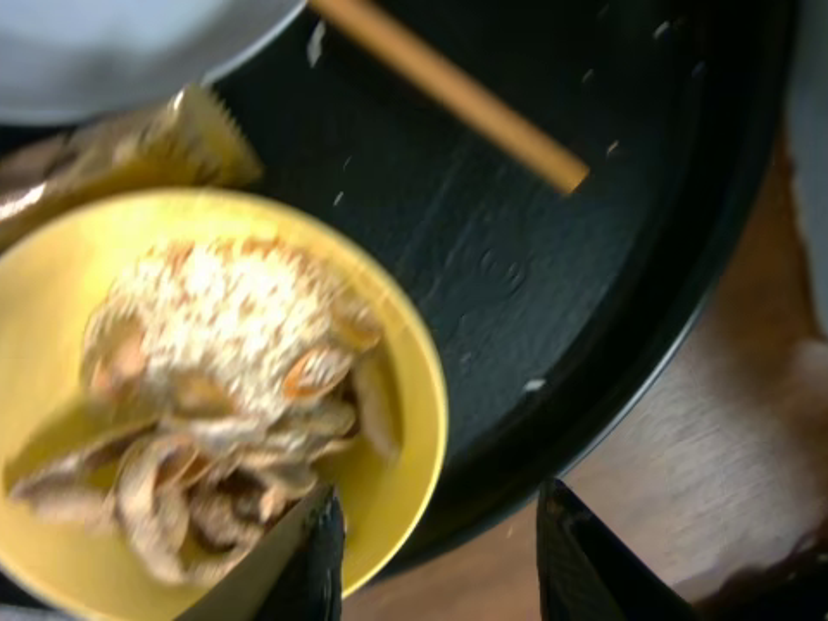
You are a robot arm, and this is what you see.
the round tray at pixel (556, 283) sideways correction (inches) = right by 1.5
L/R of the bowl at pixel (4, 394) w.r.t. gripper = left
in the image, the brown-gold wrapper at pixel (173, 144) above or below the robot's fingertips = above
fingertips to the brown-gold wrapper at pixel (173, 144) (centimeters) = 11.4
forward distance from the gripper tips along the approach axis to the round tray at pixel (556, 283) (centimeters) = 10.7
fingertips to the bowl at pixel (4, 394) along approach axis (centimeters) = 5.0
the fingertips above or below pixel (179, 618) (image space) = above
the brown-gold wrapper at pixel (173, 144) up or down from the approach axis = up
